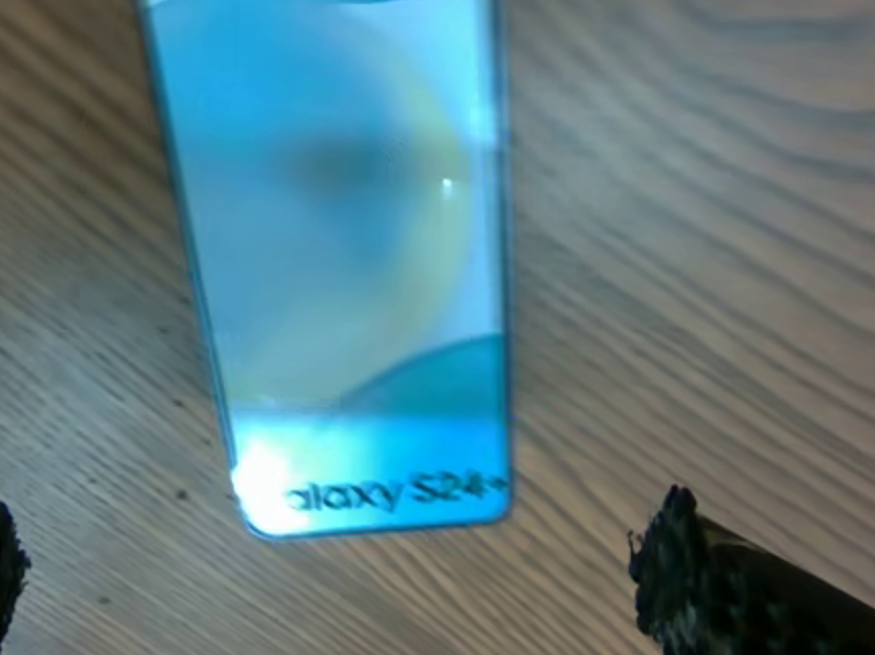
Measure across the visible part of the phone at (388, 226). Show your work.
Real size ≈ 7.4 cm
Opposite edges: (188, 240), (505, 218)
Size in pixels = sqrt((505 - 188)^2 + (240 - 218)^2) = 318 px
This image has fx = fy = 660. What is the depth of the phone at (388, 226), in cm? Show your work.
Depth = focal length * real size / size in pixels = 660 * 7.4 / 318 = 15.4 cm
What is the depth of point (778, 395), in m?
0.176
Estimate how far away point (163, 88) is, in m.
0.145
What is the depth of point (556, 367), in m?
0.174
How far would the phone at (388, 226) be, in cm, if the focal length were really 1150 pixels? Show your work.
Depth = focal length * real size / size in pixels = 1150 * 7.4 / 318 = 26.8 cm
